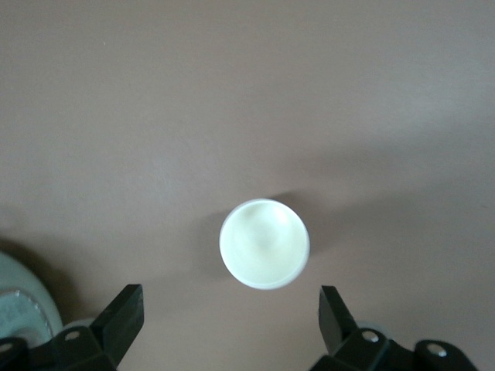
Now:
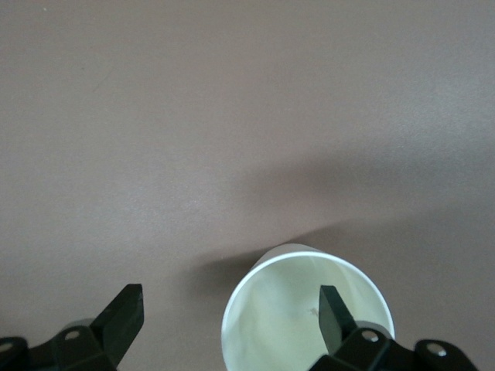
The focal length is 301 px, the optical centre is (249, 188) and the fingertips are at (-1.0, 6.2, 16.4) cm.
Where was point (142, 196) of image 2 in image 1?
[170, 170]
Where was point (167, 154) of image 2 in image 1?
[186, 143]
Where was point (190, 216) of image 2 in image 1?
[200, 184]
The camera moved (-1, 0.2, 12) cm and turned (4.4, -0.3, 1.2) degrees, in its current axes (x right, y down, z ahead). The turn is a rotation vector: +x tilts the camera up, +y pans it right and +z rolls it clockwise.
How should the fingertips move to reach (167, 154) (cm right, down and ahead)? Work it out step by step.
In image 1: (186, 143)
Lens distortion: small
With the camera's turn undone = (186, 143) rotated by (-4.4, 0.3, -1.2) degrees = (187, 168)
Disparity in x = 187 - 167 = 20 px
Pixels from centre = 187 - 249 = -62 px
Depth = (focal length × move right - pixels from centre × move ahead) / disparity = (301 × (-1) - (-62) × 12) / 20 = (-301 - (-744)) / 20 = 443 / 20 = 22.1 cm
Right of the camera = (x - centre x) × depth / focal length = (167 - 249) × 22.1 / 301 = -6.0 cm
Down from the camera = (y - centre y) × depth / focal length = (154 - 188) × 22.1 / 301 = -2.5 cm
Offset = (right, down, depth) - fingertips = (-6.0, -2.5, 22.1) - (-1.0, 6.2, 16.4) = (-5.0, -8.7, 5.7) cm
Between the fingers? no
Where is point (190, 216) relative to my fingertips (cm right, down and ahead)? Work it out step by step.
In image 1: (200, 184)
Lens distortion: small, but the shift is too small to rely on once the turn is undone
Depth ≈ 22.1 cm
Right of the camera = (x - centre x) × depth / focal length = (190 - 249) × 22.1 / 301 = -4.3 cm
Down from the camera = (y - centre y) × depth / focal length = (216 - 188) × 22.1 / 301 = 2.1 cm
Offset = (right, down, depth) - fingertips = (-4.3, 2.1, 22.1) - (-1.0, 6.2, 16.4) = (-3.3, -4.1, 5.7) cm
Between the fingers? no
